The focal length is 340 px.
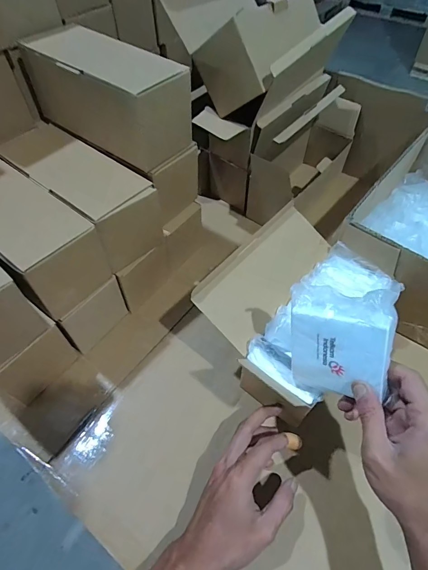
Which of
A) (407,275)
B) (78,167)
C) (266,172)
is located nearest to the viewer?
(407,275)

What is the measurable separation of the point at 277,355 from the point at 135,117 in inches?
12.35

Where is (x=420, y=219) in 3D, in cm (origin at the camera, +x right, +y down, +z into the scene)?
(34.8, -11.1, 56.4)

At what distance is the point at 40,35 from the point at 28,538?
3.996 ft

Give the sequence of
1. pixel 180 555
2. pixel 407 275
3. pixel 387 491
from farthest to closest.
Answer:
pixel 407 275 → pixel 180 555 → pixel 387 491

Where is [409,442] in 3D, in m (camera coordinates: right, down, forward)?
(0.157, 0.127, 0.270)

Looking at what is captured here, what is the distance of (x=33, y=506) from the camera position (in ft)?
3.308

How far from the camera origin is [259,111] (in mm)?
486

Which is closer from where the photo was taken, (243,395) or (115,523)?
(115,523)

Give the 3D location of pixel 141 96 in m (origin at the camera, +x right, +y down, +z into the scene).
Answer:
(-0.078, -0.203, 0.361)

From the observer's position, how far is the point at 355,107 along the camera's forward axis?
2.049 ft

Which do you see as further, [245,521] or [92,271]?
[92,271]

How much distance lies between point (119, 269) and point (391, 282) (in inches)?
14.07

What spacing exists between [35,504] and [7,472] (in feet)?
0.496

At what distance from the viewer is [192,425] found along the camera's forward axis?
43.3 cm

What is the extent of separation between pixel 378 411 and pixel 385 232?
0.339 metres

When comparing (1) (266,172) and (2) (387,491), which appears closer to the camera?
(2) (387,491)

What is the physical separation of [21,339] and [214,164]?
0.452 meters

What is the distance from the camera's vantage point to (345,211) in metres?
0.667

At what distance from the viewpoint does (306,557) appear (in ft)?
1.164

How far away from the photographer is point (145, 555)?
35.2 centimetres

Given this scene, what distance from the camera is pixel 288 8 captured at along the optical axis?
481mm

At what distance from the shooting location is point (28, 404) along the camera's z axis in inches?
17.38
